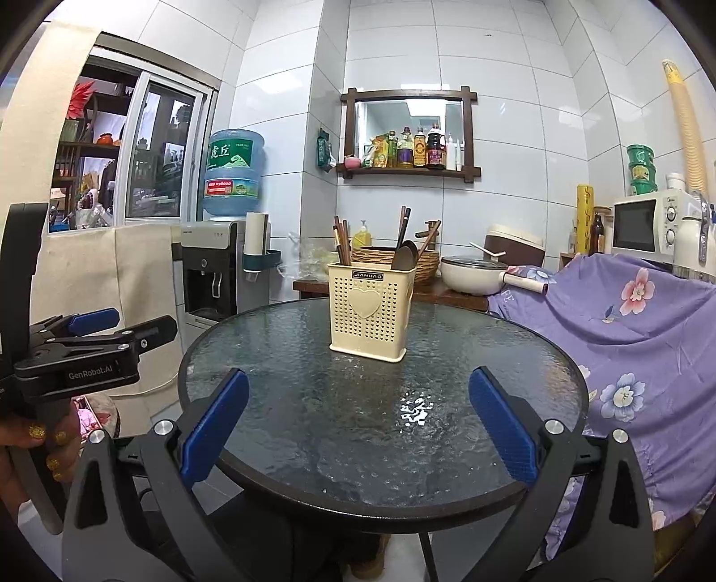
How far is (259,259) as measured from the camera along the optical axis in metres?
1.026

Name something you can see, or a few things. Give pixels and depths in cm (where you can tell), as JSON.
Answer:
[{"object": "cream perforated utensil holder", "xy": [371, 312], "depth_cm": 45.2}, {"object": "round dark glass table", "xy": [313, 403]}, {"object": "white pot", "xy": [470, 271], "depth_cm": 94.8}]

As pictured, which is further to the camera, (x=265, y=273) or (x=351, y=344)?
(x=265, y=273)

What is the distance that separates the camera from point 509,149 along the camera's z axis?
3.874 feet

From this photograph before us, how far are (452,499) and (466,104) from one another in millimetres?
1618

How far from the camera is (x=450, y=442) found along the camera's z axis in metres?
0.256

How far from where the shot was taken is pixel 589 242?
89.3 cm

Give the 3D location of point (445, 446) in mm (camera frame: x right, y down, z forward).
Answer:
(94, 168, 250)

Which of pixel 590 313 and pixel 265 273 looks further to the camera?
pixel 265 273

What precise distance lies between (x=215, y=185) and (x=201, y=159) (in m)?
0.306

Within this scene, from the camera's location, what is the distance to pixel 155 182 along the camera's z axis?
3.077 ft

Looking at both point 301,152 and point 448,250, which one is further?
point 448,250

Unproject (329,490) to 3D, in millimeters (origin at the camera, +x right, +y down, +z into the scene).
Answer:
(-24, 176, 192)

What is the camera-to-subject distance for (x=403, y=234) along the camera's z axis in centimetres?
47.8

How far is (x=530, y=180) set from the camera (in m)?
1.179

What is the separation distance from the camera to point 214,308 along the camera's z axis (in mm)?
1090

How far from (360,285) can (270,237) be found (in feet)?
2.978

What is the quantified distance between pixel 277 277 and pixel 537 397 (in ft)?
3.776
